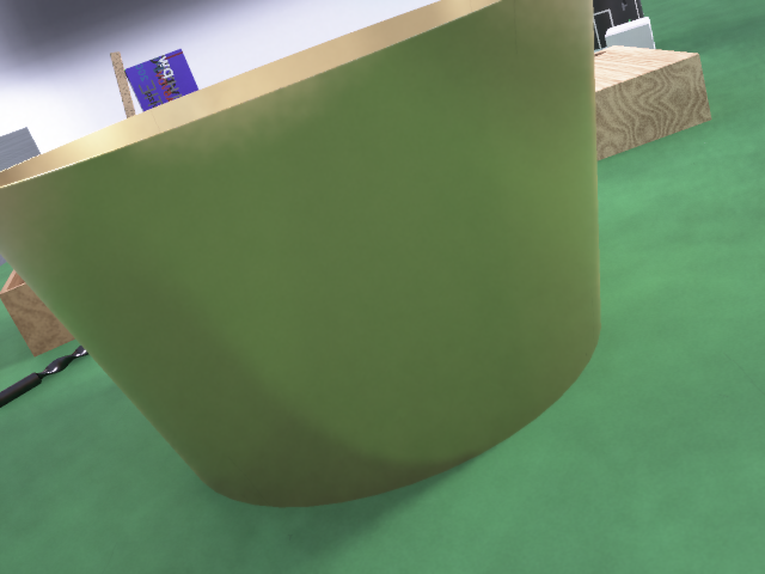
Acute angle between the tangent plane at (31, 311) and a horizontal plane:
90°
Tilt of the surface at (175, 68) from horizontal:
90°
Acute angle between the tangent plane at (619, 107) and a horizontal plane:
90°
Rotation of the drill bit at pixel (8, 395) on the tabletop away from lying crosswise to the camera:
47°
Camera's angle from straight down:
70°
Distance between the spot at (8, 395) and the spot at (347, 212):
0.293 m
